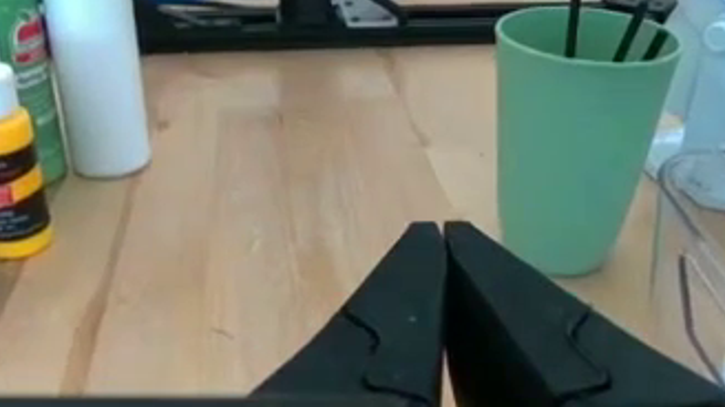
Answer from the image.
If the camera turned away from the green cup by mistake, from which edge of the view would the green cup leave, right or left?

right

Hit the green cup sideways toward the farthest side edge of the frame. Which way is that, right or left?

left

